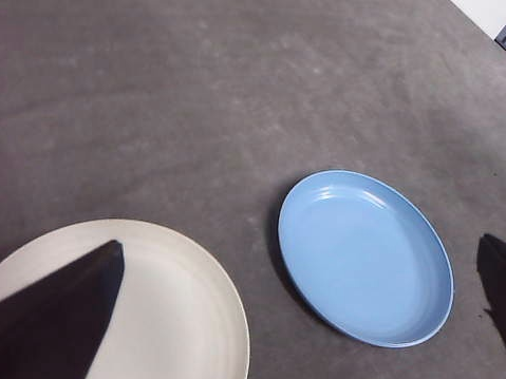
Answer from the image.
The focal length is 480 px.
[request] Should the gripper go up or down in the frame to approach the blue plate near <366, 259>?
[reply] down
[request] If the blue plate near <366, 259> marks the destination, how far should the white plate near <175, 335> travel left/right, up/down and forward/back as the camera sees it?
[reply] 0.170 m right; 0.029 m up; 0.123 m forward
